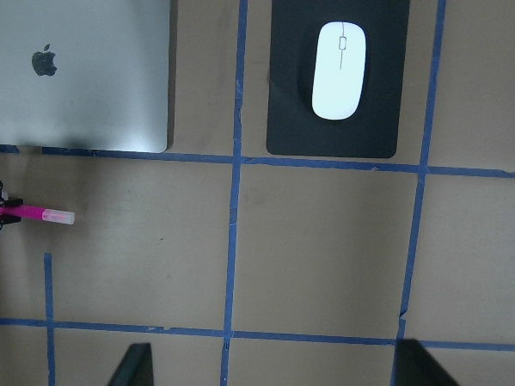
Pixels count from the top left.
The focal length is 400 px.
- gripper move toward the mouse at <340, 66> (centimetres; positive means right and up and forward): (10.3, 18.7, 33.4)
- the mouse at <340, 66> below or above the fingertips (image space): above
